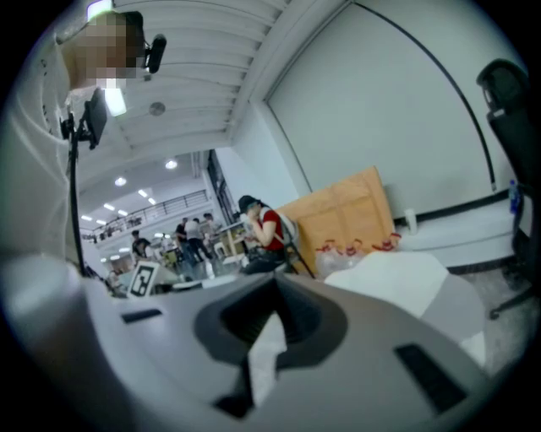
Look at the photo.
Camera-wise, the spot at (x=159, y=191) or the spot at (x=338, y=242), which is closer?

spot at (x=338, y=242)

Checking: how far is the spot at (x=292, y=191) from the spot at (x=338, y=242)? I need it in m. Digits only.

0.8

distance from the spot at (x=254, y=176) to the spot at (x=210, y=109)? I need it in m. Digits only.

1.4

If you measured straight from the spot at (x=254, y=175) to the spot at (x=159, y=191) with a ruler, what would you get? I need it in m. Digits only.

5.0

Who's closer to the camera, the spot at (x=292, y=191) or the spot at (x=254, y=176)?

spot at (x=292, y=191)

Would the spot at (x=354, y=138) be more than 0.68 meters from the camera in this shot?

yep

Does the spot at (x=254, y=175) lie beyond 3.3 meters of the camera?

nope

